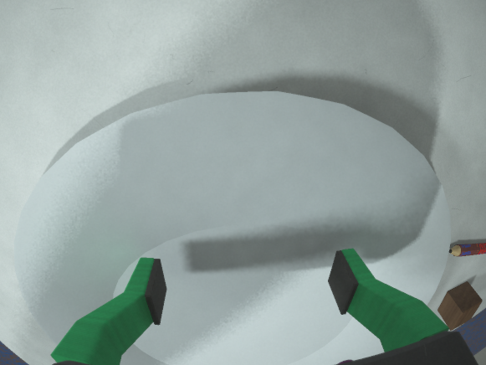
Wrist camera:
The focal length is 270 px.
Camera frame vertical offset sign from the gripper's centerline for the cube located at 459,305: Down.
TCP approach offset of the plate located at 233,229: 1.0 cm.
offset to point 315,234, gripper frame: Right: 3.0 cm, then up: 1.1 cm, then forward: 1.1 cm.
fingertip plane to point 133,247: 0.7 cm.
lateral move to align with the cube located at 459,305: Right: 17.3 cm.
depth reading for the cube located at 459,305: 13.4 cm.
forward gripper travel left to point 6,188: 1.1 cm.
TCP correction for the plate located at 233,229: Left: 0.7 cm, then up: 1.5 cm.
